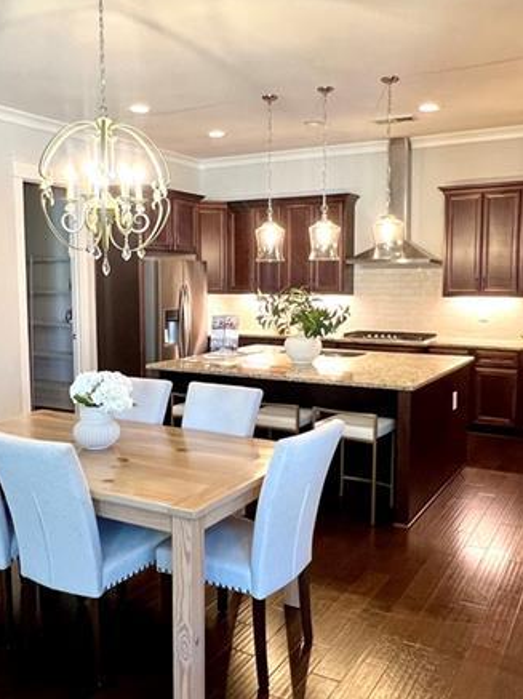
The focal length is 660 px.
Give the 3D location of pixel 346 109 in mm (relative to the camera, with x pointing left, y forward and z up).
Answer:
(-725, 5650, 2058)

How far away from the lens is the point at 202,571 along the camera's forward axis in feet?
7.46

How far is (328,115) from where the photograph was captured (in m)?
5.88

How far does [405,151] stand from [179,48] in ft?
11.3

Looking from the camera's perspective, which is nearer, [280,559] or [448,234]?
[280,559]

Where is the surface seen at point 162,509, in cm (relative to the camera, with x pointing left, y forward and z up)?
(33, 222, -54)

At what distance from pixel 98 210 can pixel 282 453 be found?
4.93ft

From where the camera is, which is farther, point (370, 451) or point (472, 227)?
point (472, 227)

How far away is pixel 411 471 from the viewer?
13.2 ft

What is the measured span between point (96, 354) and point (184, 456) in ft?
12.7

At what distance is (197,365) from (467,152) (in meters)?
3.87

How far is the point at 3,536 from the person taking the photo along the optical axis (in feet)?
8.44

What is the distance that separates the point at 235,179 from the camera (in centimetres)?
804

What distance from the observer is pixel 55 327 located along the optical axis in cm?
734

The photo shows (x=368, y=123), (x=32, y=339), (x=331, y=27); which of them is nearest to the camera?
(x=331, y=27)

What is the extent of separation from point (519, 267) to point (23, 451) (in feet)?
17.4

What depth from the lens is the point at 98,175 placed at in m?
2.92

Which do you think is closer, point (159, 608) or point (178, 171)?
point (159, 608)

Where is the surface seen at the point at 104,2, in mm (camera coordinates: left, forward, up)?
(810, 3368, 1792)

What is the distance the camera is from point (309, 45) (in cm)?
403

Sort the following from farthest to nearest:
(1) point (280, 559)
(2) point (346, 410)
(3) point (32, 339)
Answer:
(3) point (32, 339) → (2) point (346, 410) → (1) point (280, 559)

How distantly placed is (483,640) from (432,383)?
183cm

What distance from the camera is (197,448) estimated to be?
115 inches
